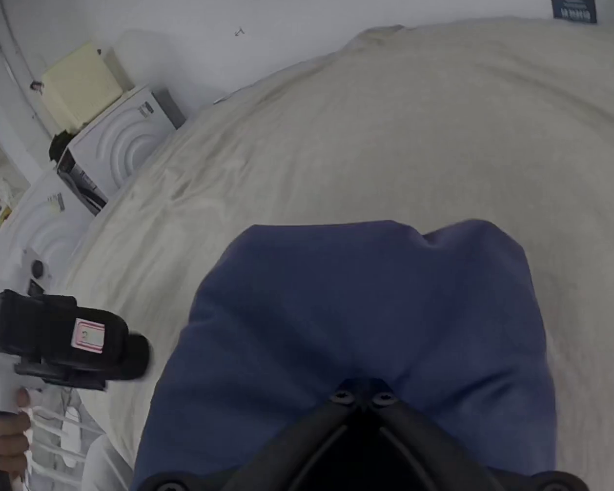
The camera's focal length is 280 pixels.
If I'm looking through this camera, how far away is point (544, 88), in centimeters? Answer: 20.5
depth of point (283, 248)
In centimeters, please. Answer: 14.8
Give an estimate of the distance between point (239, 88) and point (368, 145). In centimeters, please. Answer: 121.8
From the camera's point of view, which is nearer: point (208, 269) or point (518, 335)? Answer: point (518, 335)
